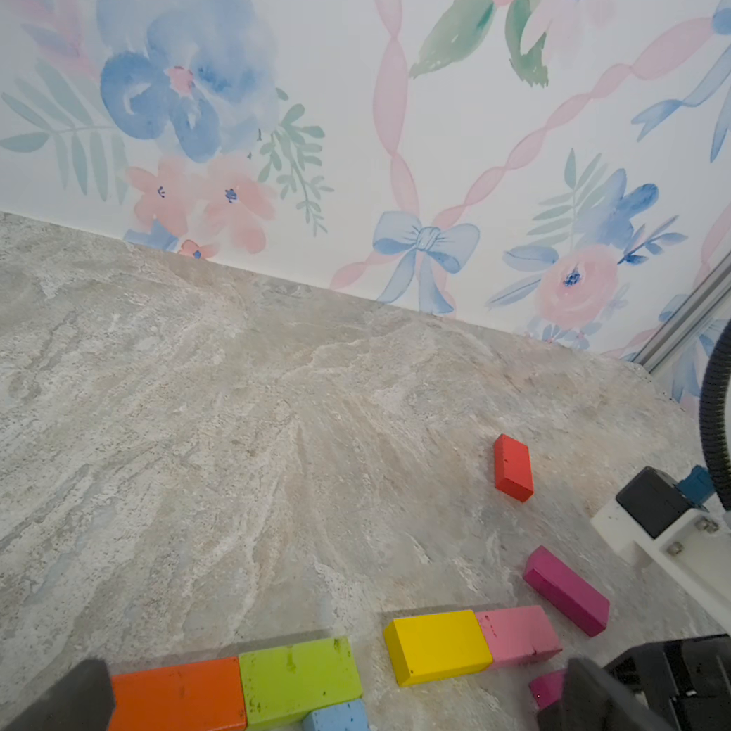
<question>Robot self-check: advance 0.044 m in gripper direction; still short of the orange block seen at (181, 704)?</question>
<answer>Yes.</answer>
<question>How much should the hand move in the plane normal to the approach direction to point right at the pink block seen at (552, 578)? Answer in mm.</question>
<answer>152 mm right; 165 mm down.</answer>
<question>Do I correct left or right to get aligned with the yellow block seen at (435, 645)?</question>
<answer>Right.</answer>
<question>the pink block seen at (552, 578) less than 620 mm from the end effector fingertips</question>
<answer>Yes.</answer>
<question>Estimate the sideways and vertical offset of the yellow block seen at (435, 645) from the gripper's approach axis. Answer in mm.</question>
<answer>53 mm right; 141 mm down.</answer>
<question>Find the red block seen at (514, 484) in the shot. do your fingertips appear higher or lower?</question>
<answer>Lower.</answer>
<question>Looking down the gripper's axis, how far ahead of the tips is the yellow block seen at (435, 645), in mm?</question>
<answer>Approximately 116 mm.</answer>
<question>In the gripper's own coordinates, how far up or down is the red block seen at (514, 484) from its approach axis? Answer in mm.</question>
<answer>144 mm down.</answer>
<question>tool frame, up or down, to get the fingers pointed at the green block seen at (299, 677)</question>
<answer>Down.</answer>
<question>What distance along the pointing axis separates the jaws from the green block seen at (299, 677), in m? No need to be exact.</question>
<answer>Approximately 0.08 m.</answer>
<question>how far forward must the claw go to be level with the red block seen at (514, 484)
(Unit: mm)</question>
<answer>Approximately 263 mm.</answer>
